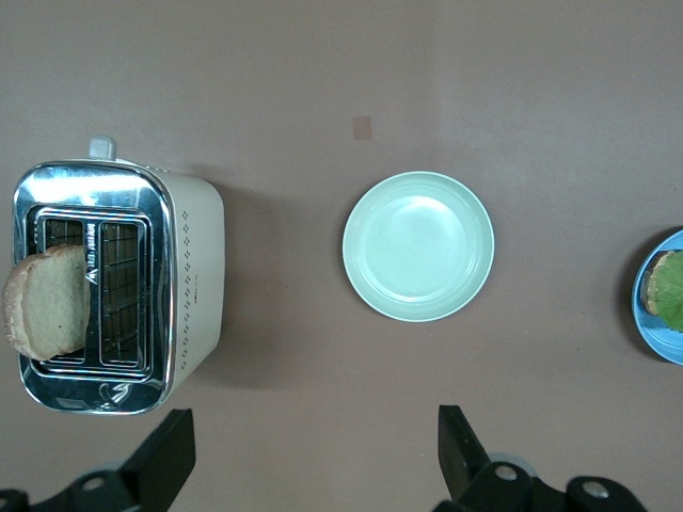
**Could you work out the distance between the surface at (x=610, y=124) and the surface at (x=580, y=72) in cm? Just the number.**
8.1

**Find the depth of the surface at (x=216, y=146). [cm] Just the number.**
54.8

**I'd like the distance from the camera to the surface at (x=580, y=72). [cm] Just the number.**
53.6

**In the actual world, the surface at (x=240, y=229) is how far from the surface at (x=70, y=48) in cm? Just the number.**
31.9

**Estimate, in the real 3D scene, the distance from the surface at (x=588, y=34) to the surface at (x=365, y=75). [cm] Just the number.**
29.3

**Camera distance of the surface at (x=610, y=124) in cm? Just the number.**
54.4

